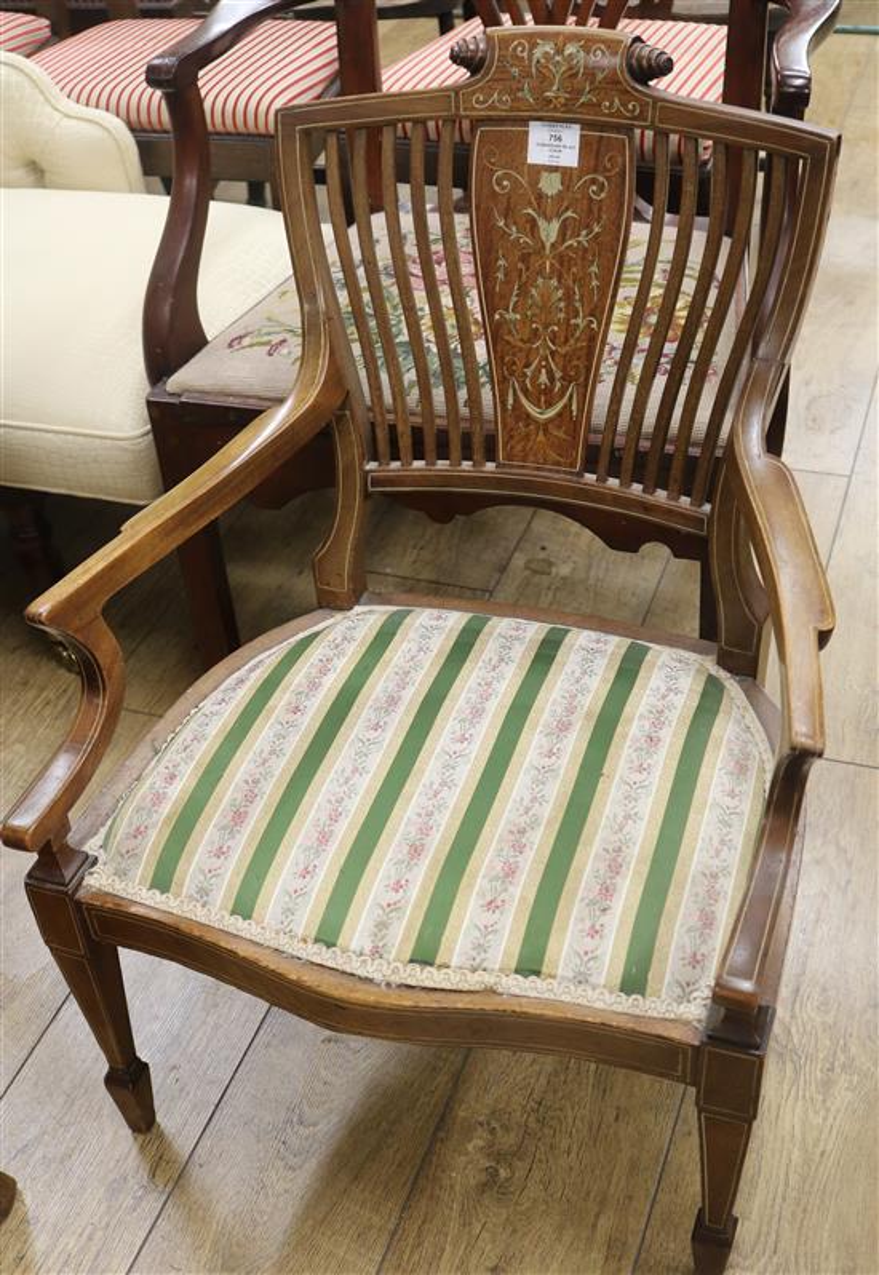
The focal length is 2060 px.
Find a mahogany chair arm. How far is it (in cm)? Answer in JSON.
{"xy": [799, 692], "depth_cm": 143.3}
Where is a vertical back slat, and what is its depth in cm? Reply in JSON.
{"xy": [668, 310], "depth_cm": 169.9}
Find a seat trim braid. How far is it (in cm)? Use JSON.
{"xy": [371, 962], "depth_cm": 154.5}
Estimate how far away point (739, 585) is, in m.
1.74
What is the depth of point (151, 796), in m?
1.65
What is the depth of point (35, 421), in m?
2.14
